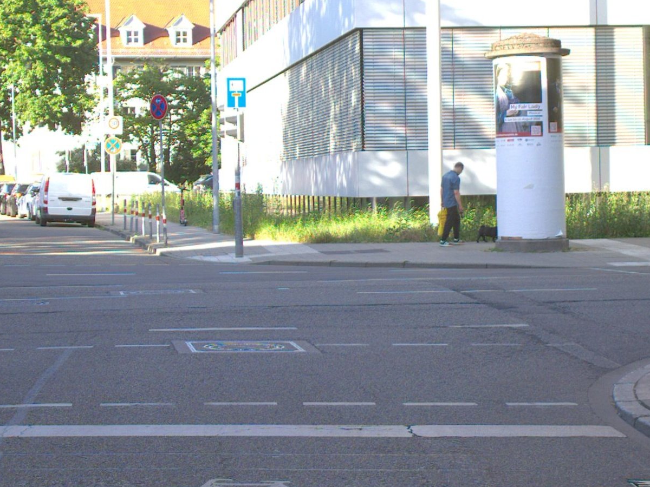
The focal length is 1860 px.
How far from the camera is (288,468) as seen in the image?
1016cm

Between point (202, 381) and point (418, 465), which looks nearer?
point (418, 465)

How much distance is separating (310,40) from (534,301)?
39.0m

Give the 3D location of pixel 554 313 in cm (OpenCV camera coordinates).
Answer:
(253, 76, 2053)

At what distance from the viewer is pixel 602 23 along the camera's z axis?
47566mm

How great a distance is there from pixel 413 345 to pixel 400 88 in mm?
30543

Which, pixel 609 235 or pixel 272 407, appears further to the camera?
pixel 609 235

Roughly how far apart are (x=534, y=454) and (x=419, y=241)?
29244 millimetres

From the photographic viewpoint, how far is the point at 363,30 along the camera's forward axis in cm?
4810

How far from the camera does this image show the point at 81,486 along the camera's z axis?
9405mm

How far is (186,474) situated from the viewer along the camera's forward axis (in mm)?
9894

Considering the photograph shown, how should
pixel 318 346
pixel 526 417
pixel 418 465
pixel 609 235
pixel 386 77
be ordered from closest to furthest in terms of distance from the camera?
1. pixel 418 465
2. pixel 526 417
3. pixel 318 346
4. pixel 609 235
5. pixel 386 77

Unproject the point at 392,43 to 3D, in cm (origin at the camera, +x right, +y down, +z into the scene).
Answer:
(173, -504, 4700)

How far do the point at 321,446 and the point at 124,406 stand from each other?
7.55 feet

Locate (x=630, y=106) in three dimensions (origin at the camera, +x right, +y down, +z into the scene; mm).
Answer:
(7853, -3496, 47813)

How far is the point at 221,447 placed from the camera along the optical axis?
10753 millimetres

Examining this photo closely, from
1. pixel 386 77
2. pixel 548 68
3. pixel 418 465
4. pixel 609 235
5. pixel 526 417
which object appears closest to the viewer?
pixel 418 465

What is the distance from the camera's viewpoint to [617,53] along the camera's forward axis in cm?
4775

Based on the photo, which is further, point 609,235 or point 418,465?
point 609,235

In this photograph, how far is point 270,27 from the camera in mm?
76601

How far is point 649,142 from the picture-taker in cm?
4788

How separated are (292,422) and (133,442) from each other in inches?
51.7

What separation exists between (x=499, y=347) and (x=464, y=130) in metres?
30.7
